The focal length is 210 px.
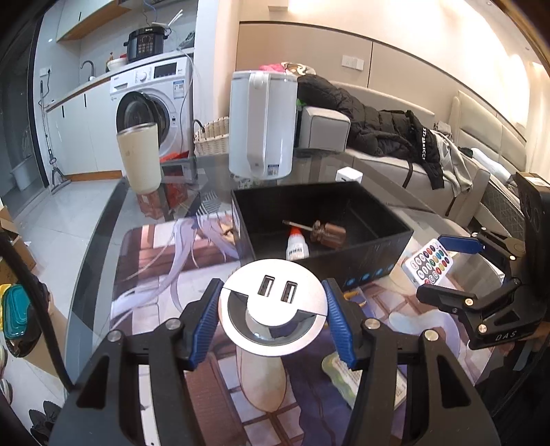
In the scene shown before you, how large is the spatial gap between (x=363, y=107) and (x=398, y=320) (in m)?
1.32

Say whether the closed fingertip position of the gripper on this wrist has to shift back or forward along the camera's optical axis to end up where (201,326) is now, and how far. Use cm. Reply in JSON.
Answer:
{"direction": "back", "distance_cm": 5.4}

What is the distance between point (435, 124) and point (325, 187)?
74.26 inches

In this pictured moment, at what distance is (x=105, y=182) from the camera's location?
4.512ft

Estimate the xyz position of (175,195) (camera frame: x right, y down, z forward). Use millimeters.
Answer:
(-183, -62, 359)

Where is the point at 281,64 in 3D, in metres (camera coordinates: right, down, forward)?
(0.053, -1.149, 1.150)

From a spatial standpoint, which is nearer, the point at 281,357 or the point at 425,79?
the point at 281,357

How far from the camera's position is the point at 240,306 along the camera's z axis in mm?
109

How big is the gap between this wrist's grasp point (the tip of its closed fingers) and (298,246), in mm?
109

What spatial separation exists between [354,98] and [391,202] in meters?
1.05

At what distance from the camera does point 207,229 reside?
286 mm

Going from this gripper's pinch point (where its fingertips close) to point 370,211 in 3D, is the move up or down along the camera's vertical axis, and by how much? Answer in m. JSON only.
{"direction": "up", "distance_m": 0.057}

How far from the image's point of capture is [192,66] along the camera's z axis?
84.0cm

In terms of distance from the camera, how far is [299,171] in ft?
1.57

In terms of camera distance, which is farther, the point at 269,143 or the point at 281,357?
the point at 269,143

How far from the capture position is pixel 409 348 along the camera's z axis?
0.06 metres

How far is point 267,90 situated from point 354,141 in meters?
0.82

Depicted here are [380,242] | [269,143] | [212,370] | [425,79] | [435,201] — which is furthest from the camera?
[425,79]

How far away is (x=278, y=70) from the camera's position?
1.07 meters

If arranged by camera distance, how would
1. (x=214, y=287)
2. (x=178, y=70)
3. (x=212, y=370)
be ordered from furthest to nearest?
(x=178, y=70) → (x=212, y=370) → (x=214, y=287)

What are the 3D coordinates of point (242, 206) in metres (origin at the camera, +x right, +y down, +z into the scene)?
(-0.036, -0.025, 0.243)

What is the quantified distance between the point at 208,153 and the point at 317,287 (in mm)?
934

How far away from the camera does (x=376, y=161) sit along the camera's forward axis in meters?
0.92

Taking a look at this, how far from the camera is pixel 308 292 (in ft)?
0.35

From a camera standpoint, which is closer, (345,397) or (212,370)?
(345,397)

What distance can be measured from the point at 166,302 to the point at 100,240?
0.18 meters

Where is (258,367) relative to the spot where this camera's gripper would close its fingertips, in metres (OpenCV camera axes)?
(-0.013, 0.082, 0.019)
